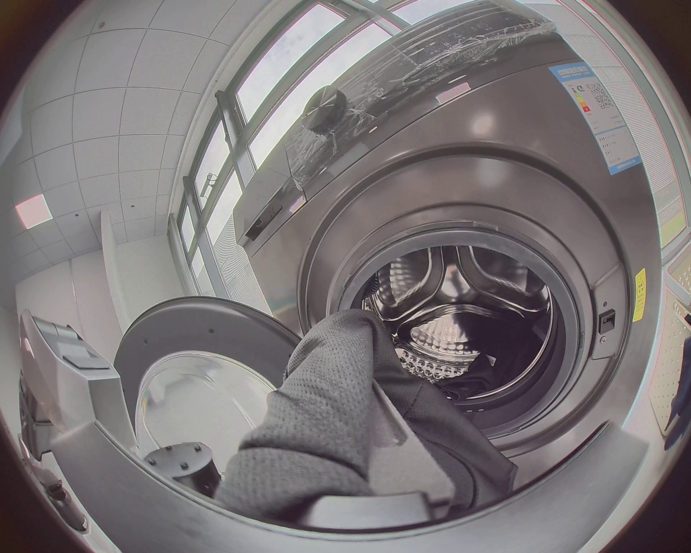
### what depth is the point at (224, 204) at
177.0 centimetres

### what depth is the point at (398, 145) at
15.2 centimetres

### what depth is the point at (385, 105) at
13.9 centimetres

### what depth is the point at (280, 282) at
31.5 centimetres

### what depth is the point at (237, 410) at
19.9 centimetres

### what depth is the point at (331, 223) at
22.7 centimetres

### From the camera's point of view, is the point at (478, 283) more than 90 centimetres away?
nope

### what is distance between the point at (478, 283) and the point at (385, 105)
41.2 centimetres

